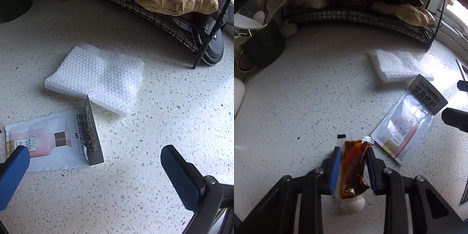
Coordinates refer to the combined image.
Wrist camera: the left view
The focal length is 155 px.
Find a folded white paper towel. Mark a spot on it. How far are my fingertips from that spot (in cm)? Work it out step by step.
Where the fingertips would meet: at (97, 143), depth ≈ 12.9 cm
Folded white paper towel: at (97, 78), depth ≈ 16.5 cm
Ahead = object depth - fingertip depth = 16.5 - 12.9 = 3.6 cm
Right of the fingertips ≈ 0.1 cm
Down from the fingertips ≈ -6.1 cm
Distance = sqrt(ahead^2 + right^2 + down^2) = sqrt(3.6^2 + 0.1^2 + (-6.1)^2) = 7.1 cm
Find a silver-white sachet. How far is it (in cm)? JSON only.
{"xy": [54, 141], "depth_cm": 15.3}
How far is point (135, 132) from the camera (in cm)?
14.9
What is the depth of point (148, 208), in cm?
11.7
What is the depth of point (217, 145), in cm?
12.9
